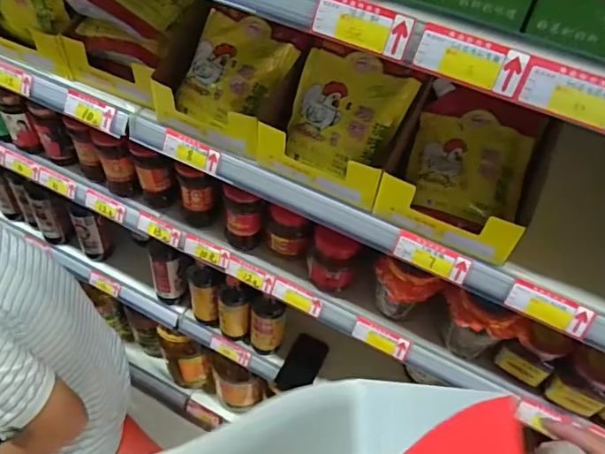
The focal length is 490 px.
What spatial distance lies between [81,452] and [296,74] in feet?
2.890

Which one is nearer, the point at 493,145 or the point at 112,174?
the point at 493,145

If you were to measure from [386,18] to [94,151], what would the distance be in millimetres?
613

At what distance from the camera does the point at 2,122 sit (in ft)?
3.066

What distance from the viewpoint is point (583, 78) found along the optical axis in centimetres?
37.9

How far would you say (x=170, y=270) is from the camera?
3.569 ft

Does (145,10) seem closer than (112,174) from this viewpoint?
Yes

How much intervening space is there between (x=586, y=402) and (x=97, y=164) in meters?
0.866

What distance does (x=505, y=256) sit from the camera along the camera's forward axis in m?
0.550

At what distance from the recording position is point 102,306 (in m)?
1.439

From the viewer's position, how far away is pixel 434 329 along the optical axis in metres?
0.753

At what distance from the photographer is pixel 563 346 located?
66.1 cm

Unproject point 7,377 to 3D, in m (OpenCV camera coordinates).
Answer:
(-0.465, 0.237, 0.773)

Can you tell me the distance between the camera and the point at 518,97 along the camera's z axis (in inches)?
15.53

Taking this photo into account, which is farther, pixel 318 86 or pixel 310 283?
pixel 310 283

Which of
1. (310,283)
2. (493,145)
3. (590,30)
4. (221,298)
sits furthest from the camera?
(221,298)

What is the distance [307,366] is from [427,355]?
419 millimetres

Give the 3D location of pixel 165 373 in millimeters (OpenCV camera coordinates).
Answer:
(-412, 440, 1477)

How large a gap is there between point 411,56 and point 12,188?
1.082 m

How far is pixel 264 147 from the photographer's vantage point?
62.1 cm

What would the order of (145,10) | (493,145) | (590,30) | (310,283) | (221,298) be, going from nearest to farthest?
(590,30) < (493,145) < (145,10) < (310,283) < (221,298)

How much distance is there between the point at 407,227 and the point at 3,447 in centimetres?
90.7

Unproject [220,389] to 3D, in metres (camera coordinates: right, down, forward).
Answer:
(-0.233, 0.462, 1.390)
